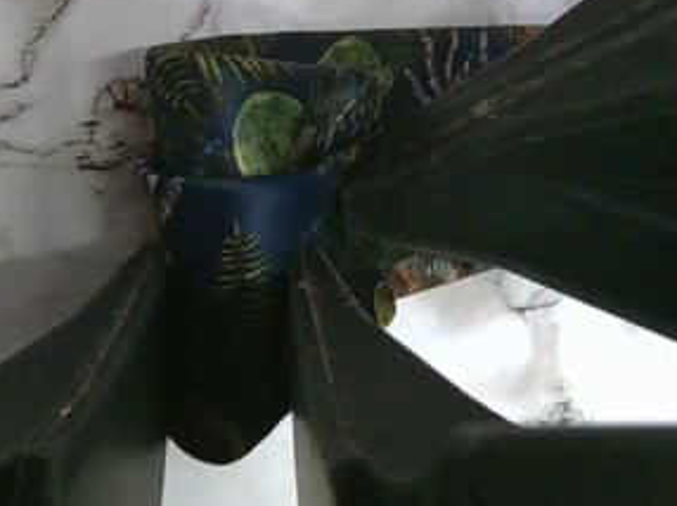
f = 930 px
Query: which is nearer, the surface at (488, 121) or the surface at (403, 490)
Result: The surface at (403, 490), I think.
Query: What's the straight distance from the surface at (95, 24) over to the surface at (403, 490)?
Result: Around 4.6 in.
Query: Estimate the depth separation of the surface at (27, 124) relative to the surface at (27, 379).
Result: It's 1.9 in farther away.
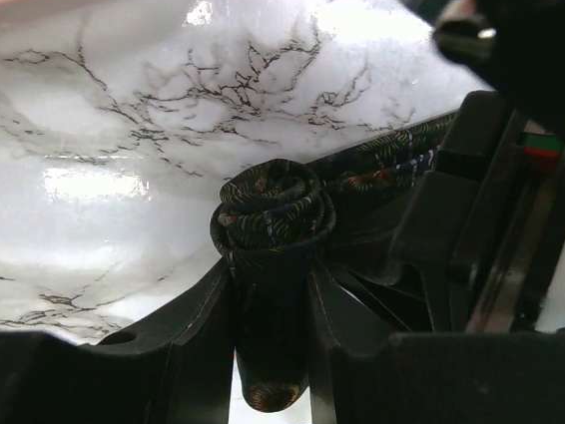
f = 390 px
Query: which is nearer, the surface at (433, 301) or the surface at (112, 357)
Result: The surface at (112, 357), I think.
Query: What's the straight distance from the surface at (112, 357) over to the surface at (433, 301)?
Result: Around 2.7 in.
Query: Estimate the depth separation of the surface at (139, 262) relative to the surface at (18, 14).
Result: It's 1.8 in farther away.
